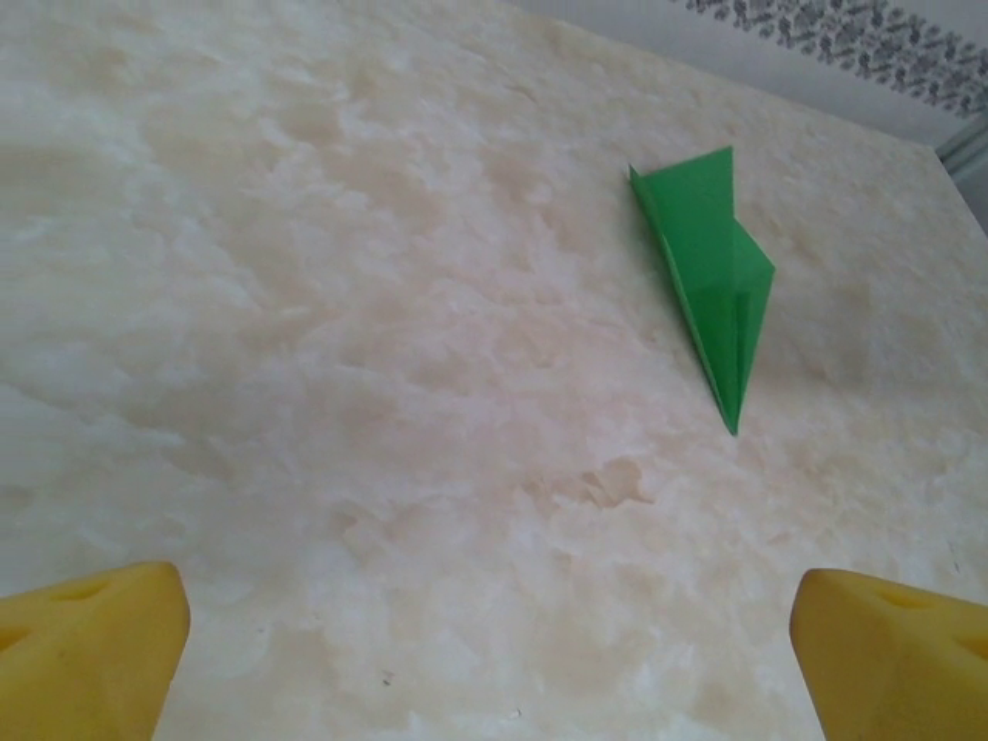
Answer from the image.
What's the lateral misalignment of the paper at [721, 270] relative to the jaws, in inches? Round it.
Roughly 6 in to the right.
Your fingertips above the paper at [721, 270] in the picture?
No.
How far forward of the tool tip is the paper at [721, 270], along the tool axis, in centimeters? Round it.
About 32 cm along the axis.
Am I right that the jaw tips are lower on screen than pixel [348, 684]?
No.
